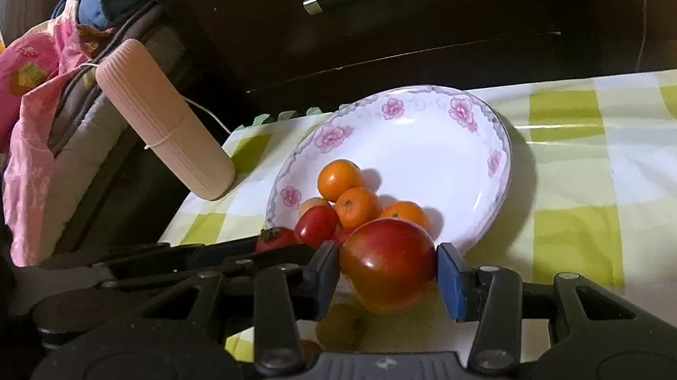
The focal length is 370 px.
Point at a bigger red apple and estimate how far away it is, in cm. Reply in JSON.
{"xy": [389, 264], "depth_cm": 12.8}
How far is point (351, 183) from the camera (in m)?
0.26
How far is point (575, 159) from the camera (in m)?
0.23
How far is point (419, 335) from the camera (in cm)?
19.7
